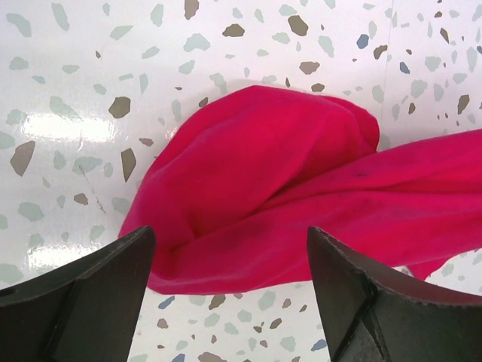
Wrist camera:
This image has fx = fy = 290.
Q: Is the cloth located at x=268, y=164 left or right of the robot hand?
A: Right
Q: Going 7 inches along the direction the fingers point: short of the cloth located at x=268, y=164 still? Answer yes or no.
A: No
